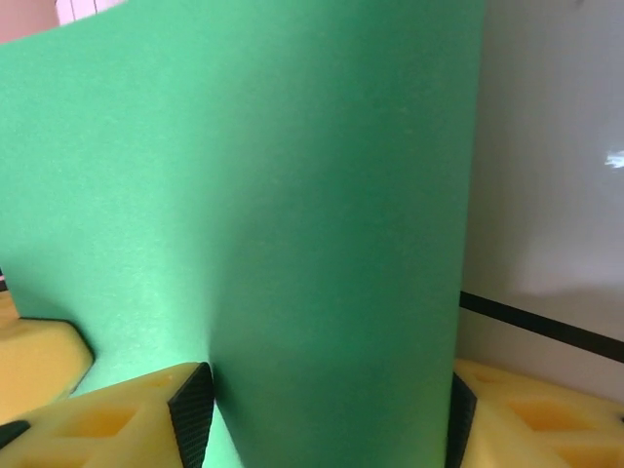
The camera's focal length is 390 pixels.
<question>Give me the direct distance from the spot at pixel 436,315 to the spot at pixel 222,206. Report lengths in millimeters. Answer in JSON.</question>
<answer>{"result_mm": 52}</answer>
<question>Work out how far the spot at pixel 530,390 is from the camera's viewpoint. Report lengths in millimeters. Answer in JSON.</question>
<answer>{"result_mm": 72}</answer>
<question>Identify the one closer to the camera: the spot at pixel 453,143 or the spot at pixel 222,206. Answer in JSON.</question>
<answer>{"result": "spot at pixel 453,143"}</answer>
